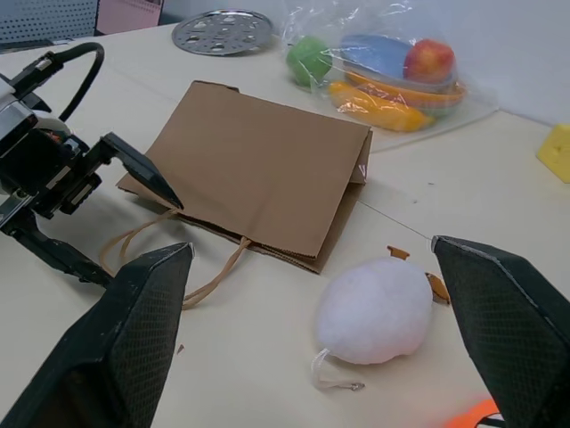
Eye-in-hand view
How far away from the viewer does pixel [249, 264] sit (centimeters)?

Its depth is about 29.4 centimeters.

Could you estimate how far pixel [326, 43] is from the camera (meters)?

Its depth is about 0.548 meters.

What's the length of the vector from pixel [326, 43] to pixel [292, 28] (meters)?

Just about 0.081 meters.

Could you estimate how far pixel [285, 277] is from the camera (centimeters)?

I'd say 28.6 centimeters.

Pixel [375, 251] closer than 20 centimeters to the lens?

No.

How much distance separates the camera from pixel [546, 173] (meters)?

0.431 meters, roughly.

